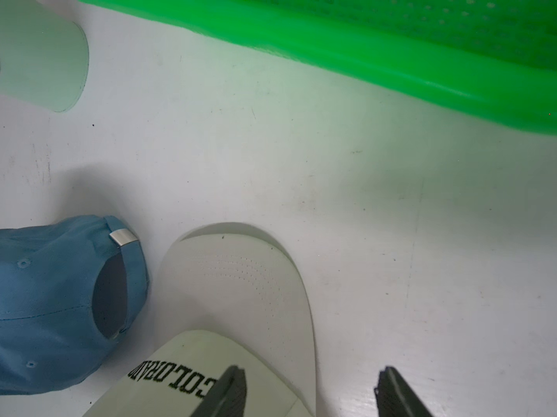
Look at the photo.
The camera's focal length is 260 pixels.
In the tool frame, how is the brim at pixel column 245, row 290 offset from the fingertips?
It's 5.4 centimeters left, 5.7 centimeters down and 12.0 centimeters forward in the gripper's frame.
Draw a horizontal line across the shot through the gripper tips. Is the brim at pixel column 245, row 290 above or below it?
In the shot, the brim at pixel column 245, row 290 is above the gripper tips.
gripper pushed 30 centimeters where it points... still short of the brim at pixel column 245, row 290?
No.
